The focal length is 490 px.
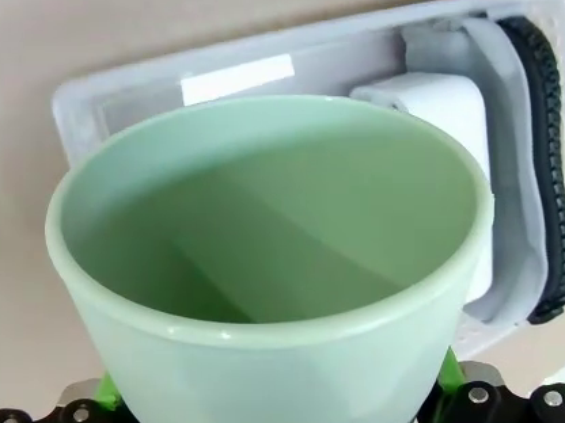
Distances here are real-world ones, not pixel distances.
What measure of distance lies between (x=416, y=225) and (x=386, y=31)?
215mm

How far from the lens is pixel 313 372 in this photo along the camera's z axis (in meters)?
0.066

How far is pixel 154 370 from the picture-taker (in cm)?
7.0

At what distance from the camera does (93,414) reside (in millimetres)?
95

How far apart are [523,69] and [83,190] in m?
0.221

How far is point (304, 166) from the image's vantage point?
124 millimetres

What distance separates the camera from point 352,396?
0.238ft

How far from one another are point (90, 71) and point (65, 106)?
0.022 metres

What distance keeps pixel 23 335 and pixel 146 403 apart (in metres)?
0.221

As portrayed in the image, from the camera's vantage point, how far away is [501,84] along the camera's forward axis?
232 millimetres

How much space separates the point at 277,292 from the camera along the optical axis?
139mm

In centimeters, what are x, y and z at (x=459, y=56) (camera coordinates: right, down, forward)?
(9.7, -8.2, 24.7)

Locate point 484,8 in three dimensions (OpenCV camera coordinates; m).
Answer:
(0.111, -0.107, 0.235)

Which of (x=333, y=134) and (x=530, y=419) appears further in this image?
(x=333, y=134)

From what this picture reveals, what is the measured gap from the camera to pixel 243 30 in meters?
0.259

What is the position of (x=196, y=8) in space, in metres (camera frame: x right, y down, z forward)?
(-0.045, -0.109, 0.246)

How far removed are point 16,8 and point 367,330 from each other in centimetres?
23.8

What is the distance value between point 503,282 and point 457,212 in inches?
8.05

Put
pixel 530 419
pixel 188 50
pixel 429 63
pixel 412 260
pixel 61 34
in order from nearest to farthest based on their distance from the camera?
pixel 530 419, pixel 412 260, pixel 61 34, pixel 188 50, pixel 429 63

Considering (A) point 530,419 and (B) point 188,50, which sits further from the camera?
(B) point 188,50

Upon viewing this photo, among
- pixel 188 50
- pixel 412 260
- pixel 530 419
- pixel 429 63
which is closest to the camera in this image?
pixel 530 419

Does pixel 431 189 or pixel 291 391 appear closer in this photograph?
pixel 291 391

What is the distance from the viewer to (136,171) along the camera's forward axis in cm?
10.9
